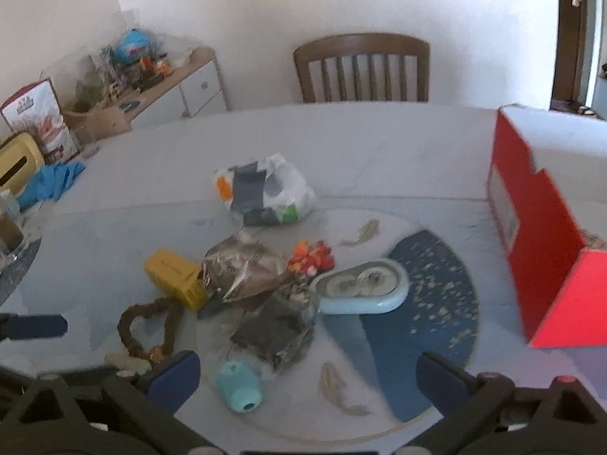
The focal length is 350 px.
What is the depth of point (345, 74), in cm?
107.2
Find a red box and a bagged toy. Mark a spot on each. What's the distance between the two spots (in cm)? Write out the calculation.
Red box: pixel (563, 175), depth: about 31.2 cm
Bagged toy: pixel (266, 192), depth: about 34.6 cm
Offset across the image: about 33.2 cm
Depth offset = 34.6 - 31.2 = 3.4 cm
Straight-line distance = sqrt(offset across the image^2 + depth offset^2) = sqrt(33.2^2 + 3.4^2) = 33.4 cm
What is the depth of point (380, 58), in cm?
101.4
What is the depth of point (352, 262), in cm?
32.1
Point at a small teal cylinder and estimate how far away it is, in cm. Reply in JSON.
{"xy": [237, 380], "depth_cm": 23.4}
